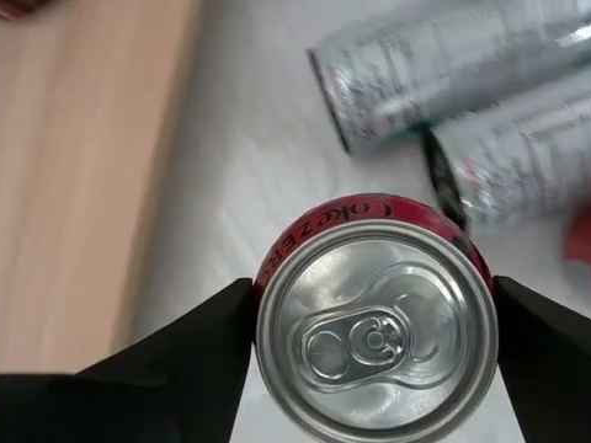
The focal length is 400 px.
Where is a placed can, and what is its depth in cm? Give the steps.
Position in the image: (377, 331)
Edges: (258, 321), (494, 316)
Apparent span = sqrt((494 - 258)^2 + (321 - 316)^2) = 236 px
True span: about 5.3 cm
Distance from the camera = focal length * true span / apparent span = 400 * 5.3 / 236 = 9.0 cm
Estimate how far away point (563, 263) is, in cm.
20.4
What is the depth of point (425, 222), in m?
0.09
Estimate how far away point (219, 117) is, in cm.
23.9
